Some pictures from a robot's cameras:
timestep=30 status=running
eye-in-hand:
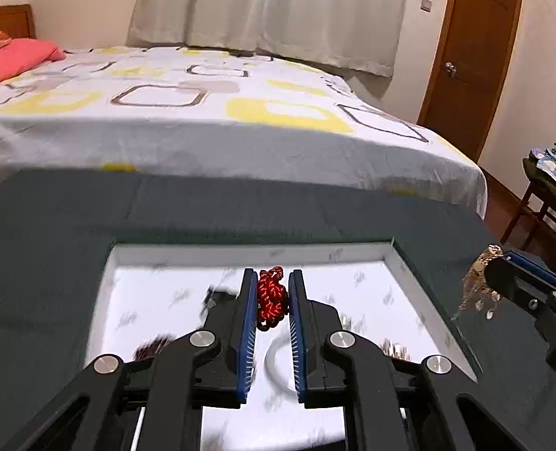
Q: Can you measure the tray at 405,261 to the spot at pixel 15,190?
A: Around 59.8cm
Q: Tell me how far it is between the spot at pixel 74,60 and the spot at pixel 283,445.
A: Around 161.2cm
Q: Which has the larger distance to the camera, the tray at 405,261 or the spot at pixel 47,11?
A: The spot at pixel 47,11
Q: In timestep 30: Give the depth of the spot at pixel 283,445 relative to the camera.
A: Around 18.7cm
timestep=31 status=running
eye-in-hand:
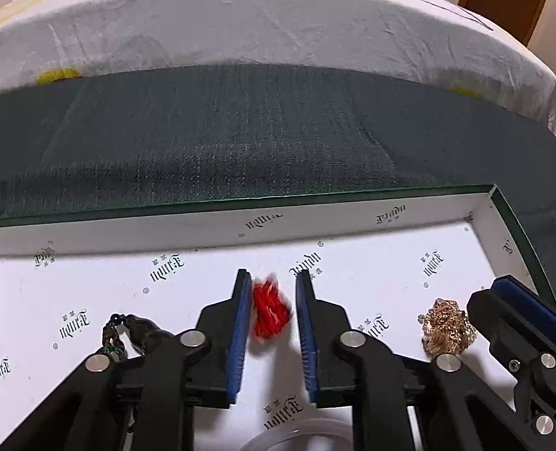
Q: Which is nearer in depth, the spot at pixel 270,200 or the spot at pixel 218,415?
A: The spot at pixel 218,415
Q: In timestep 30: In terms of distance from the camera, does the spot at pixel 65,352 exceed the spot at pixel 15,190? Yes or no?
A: No
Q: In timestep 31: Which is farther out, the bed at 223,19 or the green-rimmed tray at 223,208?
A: The bed
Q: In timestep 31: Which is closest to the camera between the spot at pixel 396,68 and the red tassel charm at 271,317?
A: The red tassel charm at 271,317
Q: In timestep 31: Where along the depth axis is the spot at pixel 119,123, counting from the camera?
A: Around 23.8cm
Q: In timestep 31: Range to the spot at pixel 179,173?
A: Around 20.3cm
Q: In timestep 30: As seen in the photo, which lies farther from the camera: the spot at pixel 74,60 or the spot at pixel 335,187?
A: The spot at pixel 74,60
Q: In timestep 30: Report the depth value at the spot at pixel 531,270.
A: Around 12.9cm
